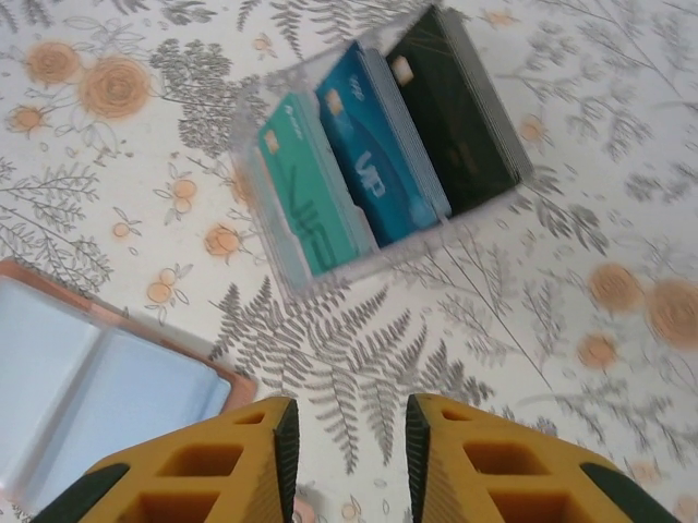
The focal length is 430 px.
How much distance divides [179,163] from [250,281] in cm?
8.2

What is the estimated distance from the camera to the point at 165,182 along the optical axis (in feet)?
0.819

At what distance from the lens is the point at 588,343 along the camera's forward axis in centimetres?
24.3

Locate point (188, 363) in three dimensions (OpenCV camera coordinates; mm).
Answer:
(-84, 53, 221)

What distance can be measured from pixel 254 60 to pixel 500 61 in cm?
15.4

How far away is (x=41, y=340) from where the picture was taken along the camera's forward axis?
22.6cm

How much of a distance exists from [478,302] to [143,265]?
191 millimetres

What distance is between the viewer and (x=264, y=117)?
0.258 meters

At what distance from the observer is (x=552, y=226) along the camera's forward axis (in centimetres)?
25.4

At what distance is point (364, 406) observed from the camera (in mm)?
233

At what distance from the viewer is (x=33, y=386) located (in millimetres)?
224

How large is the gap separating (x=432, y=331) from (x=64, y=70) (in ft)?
0.885

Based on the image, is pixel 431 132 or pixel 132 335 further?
pixel 132 335

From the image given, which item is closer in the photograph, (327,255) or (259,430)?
(259,430)

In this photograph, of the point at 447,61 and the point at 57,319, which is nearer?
the point at 447,61

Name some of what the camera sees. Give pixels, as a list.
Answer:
- clear tray (281,274)

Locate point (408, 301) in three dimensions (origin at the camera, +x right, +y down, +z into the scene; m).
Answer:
(0.033, 0.023, 0.243)

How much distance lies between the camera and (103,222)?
0.245 metres
